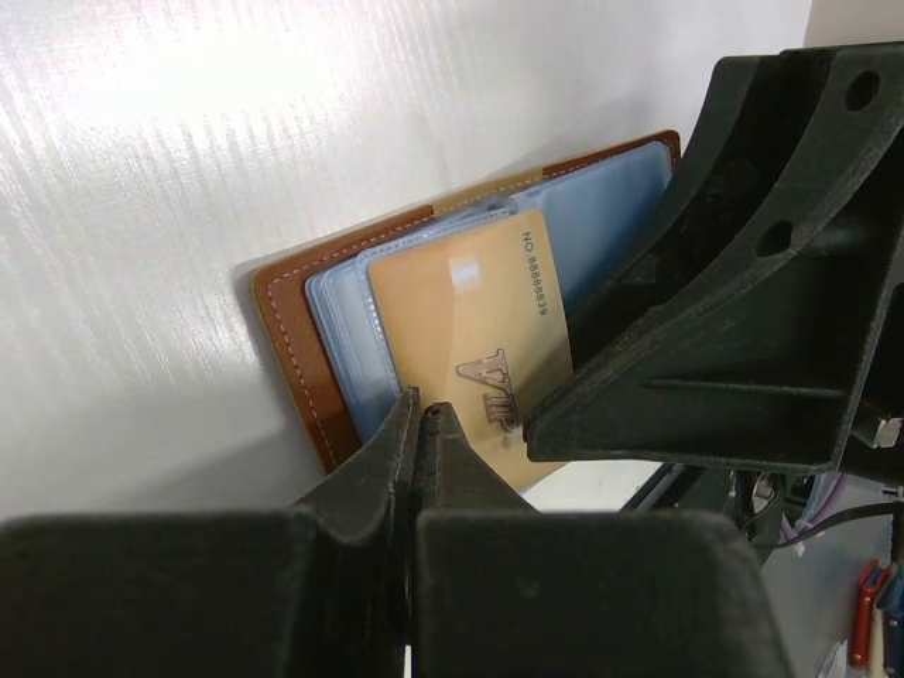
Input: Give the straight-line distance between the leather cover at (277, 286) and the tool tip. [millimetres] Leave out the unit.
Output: 52
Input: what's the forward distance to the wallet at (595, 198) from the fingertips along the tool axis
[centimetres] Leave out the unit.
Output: 6.2
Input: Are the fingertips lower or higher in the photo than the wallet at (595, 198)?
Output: lower
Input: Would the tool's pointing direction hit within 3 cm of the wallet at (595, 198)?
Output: no
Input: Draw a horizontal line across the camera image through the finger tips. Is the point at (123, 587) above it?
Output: no
